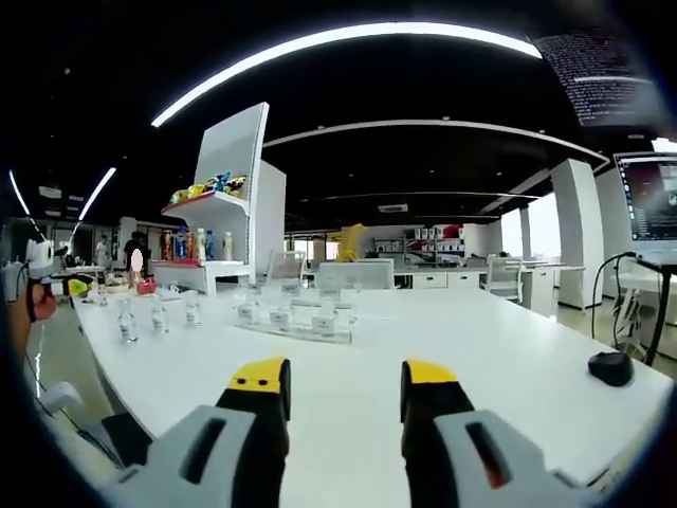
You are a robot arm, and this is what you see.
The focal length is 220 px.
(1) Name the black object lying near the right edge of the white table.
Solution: It looks like a black computer mouse.
(2) How far is the surface at x=274, y=321 from me, looking through this camera?
Solution: The surface at x=274, y=321 sits about 49.6 centimeters away.
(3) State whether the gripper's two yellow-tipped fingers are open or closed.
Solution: The gripper's fingers are open, with a wide gap between them.
(4) i need the depth for the surface at x=261, y=211
Solution: Its depth is about 328.6 centimeters.
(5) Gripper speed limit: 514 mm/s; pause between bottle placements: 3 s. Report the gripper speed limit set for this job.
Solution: The gripper speed limit is 514 mm/s.
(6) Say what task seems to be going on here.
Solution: Handling small clear bottles and a rack
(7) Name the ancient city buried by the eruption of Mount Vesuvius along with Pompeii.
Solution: Herculaneum
